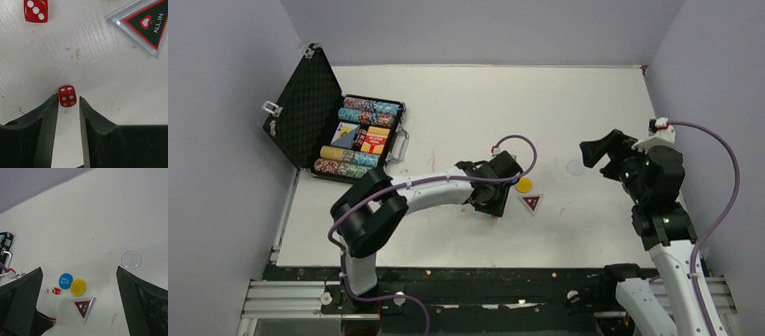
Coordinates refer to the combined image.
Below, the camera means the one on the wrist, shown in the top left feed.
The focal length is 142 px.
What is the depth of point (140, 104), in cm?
19.2
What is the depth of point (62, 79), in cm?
15.3
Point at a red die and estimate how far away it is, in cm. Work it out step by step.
Location: (67, 96)
Edges: (65, 85), (69, 107)
Span in the image = sqrt((69 - 65)^2 + (107 - 85)^2) = 22 px
Actual span ≈ 2.3 cm
Distance from the camera = focal length * actual span / span in the image = 142 * 2.3 / 22 = 14.8 cm
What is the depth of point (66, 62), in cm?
14.4
